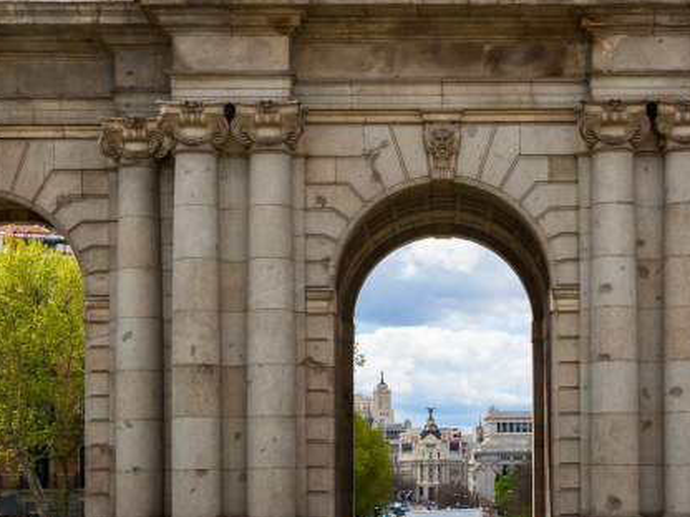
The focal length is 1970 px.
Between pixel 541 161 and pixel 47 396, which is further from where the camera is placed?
pixel 47 396

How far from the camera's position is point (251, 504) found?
109ft

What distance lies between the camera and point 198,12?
33187mm

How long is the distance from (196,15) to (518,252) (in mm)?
9433

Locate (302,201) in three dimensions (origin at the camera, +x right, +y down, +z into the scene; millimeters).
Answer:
(-721, -985, 33880)

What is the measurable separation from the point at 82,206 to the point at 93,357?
8.71 ft

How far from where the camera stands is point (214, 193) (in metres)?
33.4

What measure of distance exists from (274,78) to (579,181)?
18.0ft

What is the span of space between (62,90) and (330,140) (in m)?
4.93

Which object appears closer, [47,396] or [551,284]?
[551,284]

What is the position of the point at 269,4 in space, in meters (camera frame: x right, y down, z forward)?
(-1.26, -4.24, 32.78)

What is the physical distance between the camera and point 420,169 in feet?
111

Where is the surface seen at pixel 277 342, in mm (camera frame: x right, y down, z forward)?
(-1119, 1398, 33293)

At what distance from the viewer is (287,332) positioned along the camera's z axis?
1314 inches

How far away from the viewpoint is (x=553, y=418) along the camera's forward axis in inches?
1349

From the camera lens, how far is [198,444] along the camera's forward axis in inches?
1307

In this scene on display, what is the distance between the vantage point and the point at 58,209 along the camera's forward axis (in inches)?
1373

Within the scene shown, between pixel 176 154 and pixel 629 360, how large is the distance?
27.5ft

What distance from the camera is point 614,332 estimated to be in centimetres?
3301

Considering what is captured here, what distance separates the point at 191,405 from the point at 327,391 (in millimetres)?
2478
